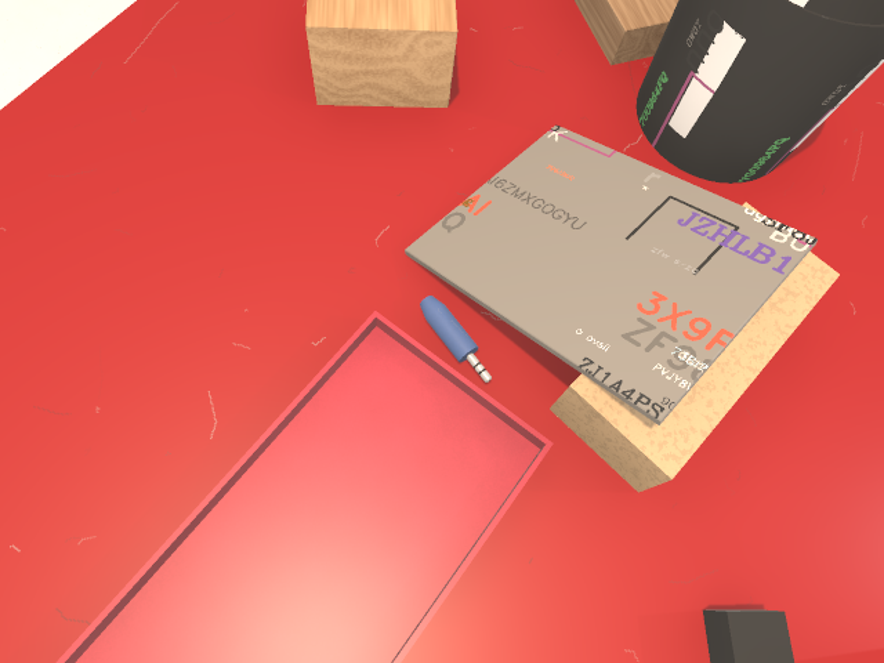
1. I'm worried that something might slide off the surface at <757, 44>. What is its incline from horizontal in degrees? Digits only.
88
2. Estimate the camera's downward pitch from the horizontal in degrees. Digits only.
67
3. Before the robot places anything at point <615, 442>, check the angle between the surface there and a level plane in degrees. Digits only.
90
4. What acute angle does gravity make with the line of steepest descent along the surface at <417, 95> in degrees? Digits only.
0
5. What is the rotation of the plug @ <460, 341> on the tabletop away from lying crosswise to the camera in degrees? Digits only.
53
